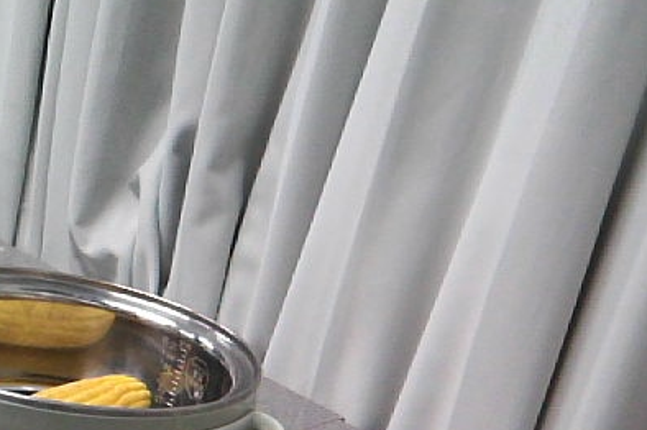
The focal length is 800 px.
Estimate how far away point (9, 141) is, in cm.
112.4
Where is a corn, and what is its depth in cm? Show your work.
Location: (102, 391)
Edges: (38, 391), (150, 391)
Size in pixels = 150 − 38 = 112 px
Physical size ≈ 8.1 cm
Distance from the camera = focal length × physical size ÷ size in pixels = 800 × 8.1 ÷ 112 = 57.9 cm
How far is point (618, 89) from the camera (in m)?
0.714
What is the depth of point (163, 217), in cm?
101.0
